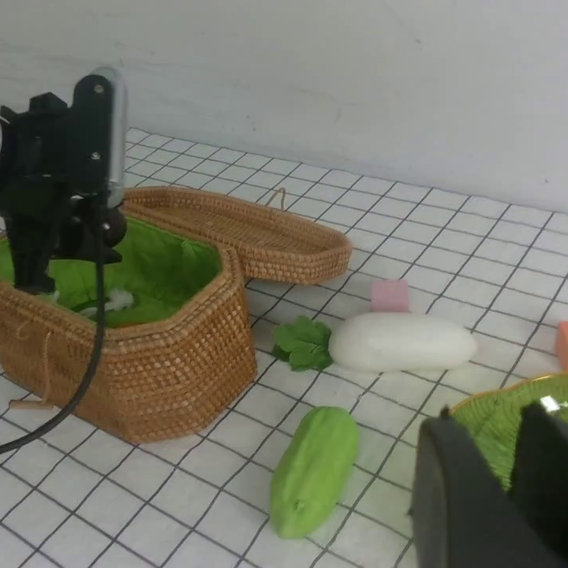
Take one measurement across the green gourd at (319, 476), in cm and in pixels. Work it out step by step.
Physical size ~ 5.0 cm
Endpoints: (282, 458), (343, 488)
Size in the image = sqrt((343 - 282)**2 + (488 - 458)**2) = 68 px
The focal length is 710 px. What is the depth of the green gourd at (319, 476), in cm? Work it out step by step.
Depth = focal length * physical size / size in the image = 710 * 5.0 / 68 = 52.2 cm
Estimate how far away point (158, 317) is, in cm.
74.0
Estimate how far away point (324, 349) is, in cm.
66.9
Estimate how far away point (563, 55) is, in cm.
73.7
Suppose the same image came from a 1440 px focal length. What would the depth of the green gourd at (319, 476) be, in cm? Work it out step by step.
Depth = focal length * physical size / size in the image = 1440 * 5.0 / 68 = 105.9 cm
